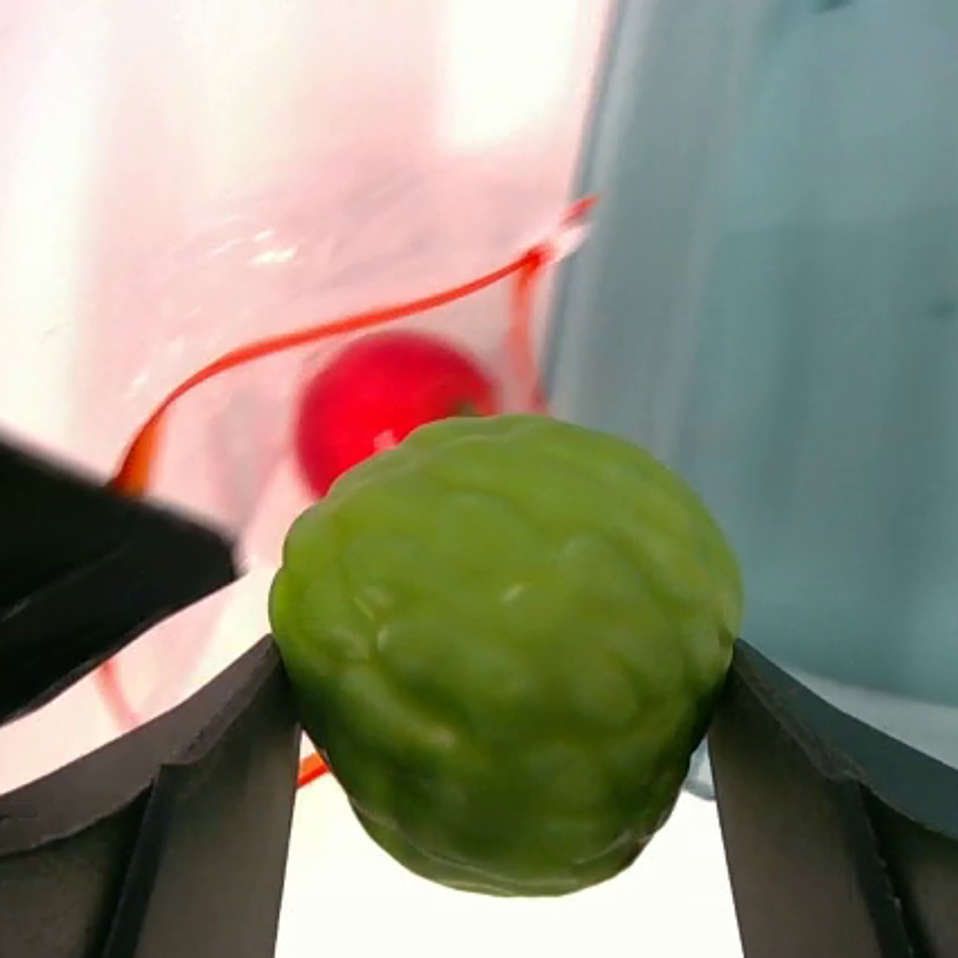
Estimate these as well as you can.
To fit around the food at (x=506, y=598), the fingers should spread 6 cm.
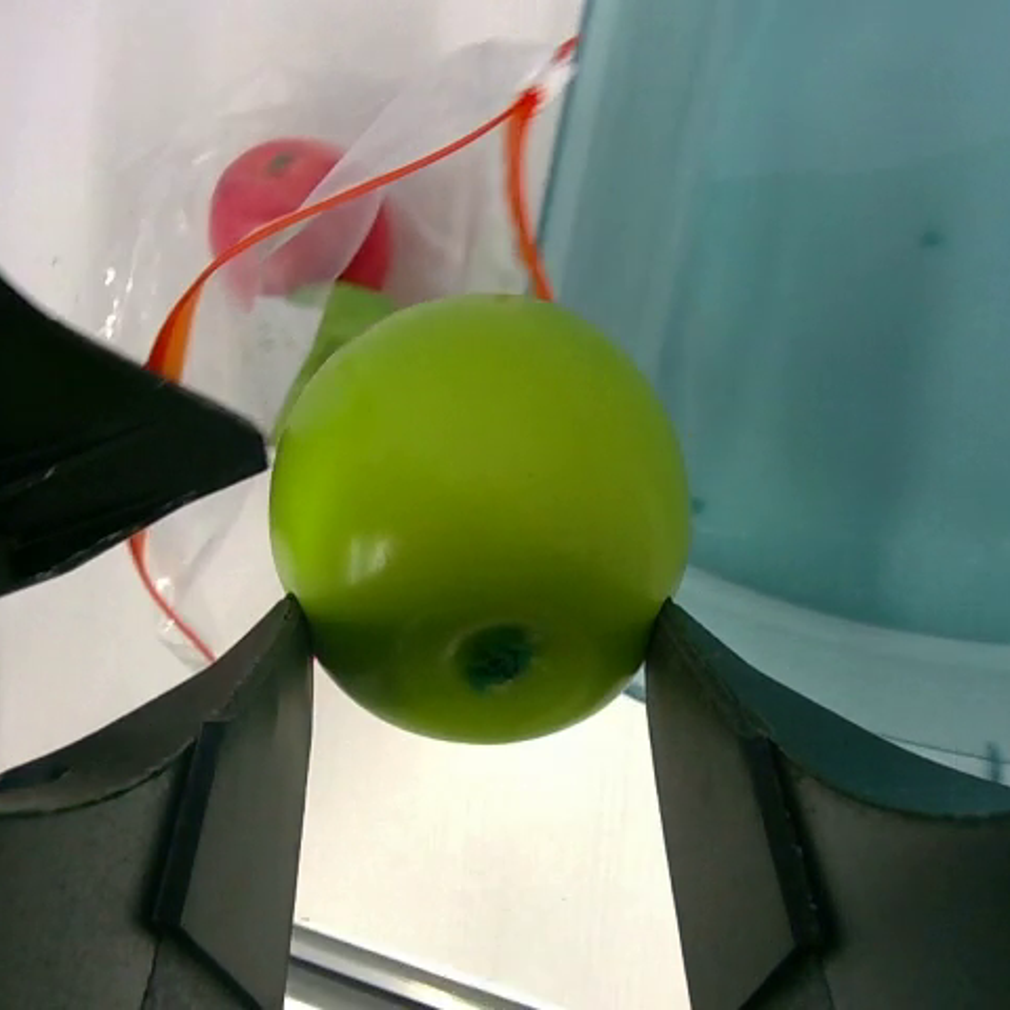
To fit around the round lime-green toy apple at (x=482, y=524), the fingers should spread 7 cm.
